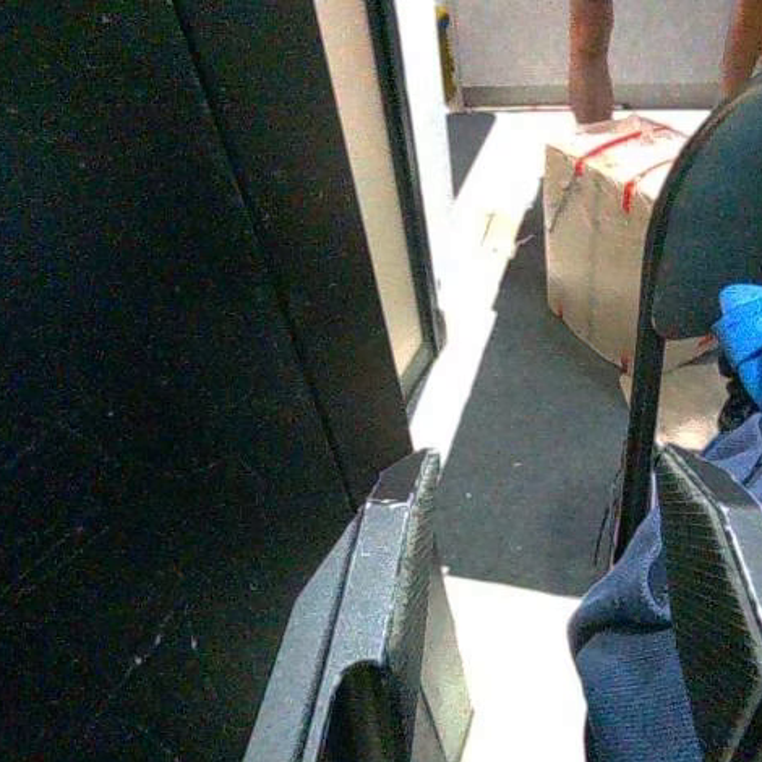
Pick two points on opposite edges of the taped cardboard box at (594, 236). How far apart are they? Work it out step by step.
Actual size ~ 38.0 cm
Edges: (569, 329), (627, 119)
Size in the image = sqrt((627 - 569)**2 + (329 - 119)**2) = 218 px
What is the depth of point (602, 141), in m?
1.07
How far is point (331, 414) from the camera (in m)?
0.32
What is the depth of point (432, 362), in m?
1.22
